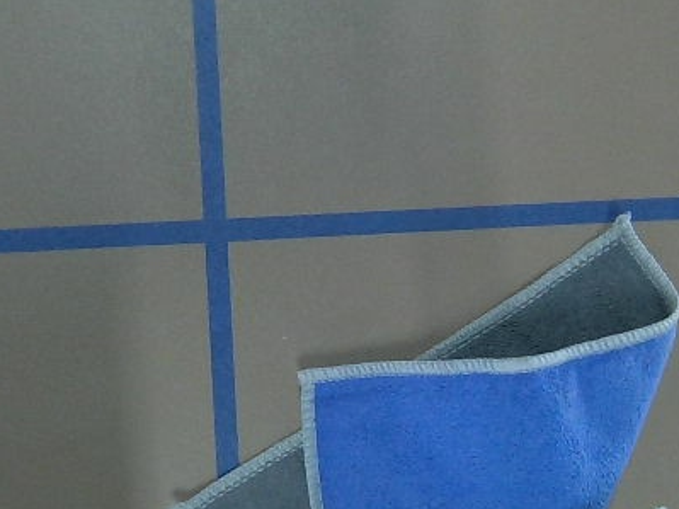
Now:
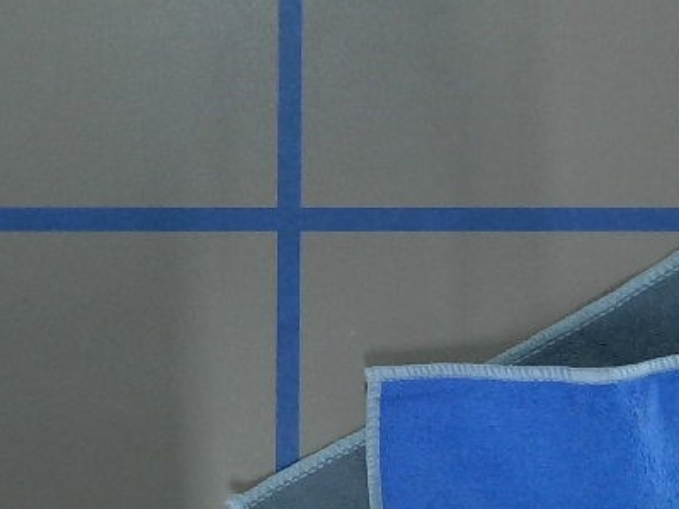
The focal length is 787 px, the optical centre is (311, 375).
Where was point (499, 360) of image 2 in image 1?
[427, 356]
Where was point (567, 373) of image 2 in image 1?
[490, 365]
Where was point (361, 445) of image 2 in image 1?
[299, 446]
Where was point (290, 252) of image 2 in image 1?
[219, 263]
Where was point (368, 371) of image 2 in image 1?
[301, 374]
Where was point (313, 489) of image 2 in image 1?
[255, 493]
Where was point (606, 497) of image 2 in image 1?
[536, 482]
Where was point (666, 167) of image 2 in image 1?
[574, 163]
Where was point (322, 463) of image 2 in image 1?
[262, 467]
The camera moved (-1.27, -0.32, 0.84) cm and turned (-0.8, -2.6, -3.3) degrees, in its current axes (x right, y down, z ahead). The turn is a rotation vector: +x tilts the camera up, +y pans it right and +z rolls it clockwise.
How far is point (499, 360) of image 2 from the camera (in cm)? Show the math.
Match in image 1: (427, 356)
Lens distortion: small
Without the rotation = (427, 356) rotated by (0.8, 2.6, 3.3) degrees = (465, 353)
Shift in x = 465 − 499 = -34 px
Pixels from centre = 465 − 311 = 154 px
Depth = (focal length × move right − pixels from centre × move ahead) ÷ shift = (787 × (-1.27) − 154 × 0.84) ÷ (-34) = (-999.49 − 129.36) ÷ (-34) = -1128.85 ÷ (-34) = 33.2 cm
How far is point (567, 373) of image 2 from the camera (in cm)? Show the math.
Match in image 1: (490, 365)
Lens distortion: small
Without the rotation = (490, 365) rotated by (0.8, 2.6, 3.3) degrees = (529, 365)
Shift in x = 529 − 567 = -38 px
Pixels from centre = 529 − 311 = 218 px
Depth = (focal length × move right − pixels from centre × move ahead) ÷ shift = (787 × (-1.27) − 218 × 0.84) ÷ (-38) = (-999.49 − 183.12) ÷ (-38) = -1182.61 ÷ (-38) = 31.1 cm
